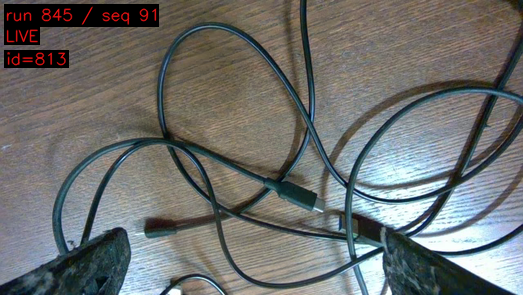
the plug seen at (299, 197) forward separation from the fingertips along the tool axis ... 7.3 cm.
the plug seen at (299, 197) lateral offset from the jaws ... Right: 2.5 cm.
